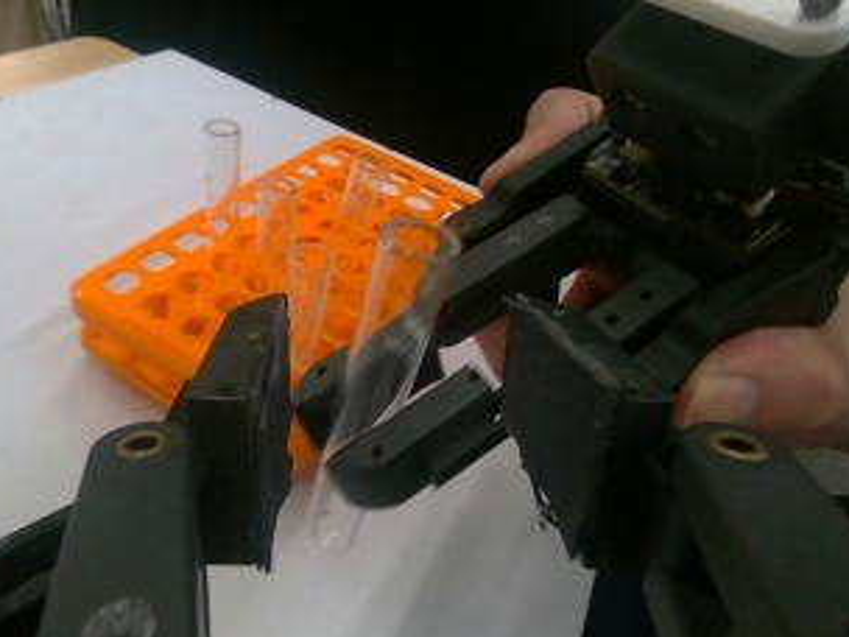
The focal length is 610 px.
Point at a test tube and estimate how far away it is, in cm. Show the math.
Pixel: (372, 353)
Edge pixels: (345, 377), (405, 397)
Apparent size = sqrt((405 - 345)^2 + (397 - 377)^2) = 63 px
True size: about 1.4 cm
Distance = focal length * true size / apparent size = 610 * 1.4 / 63 = 13.6 cm
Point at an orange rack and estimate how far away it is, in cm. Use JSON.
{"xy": [154, 300], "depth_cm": 26.9}
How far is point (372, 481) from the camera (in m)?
0.127
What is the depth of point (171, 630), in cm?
4.7
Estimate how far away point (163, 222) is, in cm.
38.8
